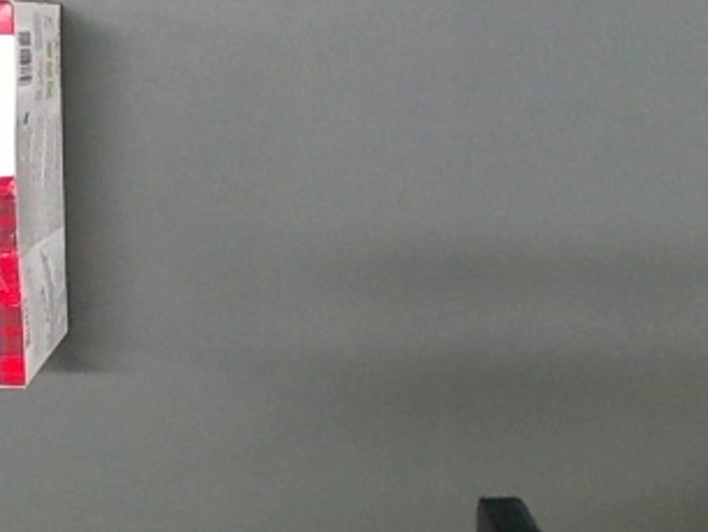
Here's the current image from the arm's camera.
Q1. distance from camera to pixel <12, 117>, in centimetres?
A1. 42.1 cm.

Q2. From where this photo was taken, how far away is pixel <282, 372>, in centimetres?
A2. 57.4 cm.

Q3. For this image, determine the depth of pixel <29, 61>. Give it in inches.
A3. 17.1 in.

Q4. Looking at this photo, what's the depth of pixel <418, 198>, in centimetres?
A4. 55.2 cm.

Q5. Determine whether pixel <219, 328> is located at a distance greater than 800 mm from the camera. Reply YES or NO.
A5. NO.

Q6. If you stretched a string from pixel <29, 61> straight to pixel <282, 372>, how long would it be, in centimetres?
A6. 24.9 cm.

